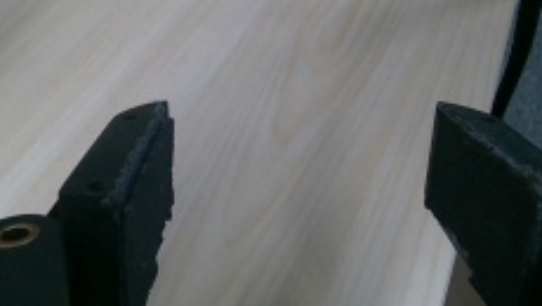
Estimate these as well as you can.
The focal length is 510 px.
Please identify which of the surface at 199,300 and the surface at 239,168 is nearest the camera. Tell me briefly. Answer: It's the surface at 199,300.
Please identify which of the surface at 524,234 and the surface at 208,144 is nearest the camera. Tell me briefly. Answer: It's the surface at 524,234.
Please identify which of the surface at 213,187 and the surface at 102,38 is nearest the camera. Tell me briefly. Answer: It's the surface at 213,187.
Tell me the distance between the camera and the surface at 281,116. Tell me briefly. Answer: I'd estimate 0.197 metres.
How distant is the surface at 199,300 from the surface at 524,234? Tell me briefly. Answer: Looks like 0.107 metres.
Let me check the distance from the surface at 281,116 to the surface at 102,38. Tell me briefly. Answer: Roughly 0.084 metres.
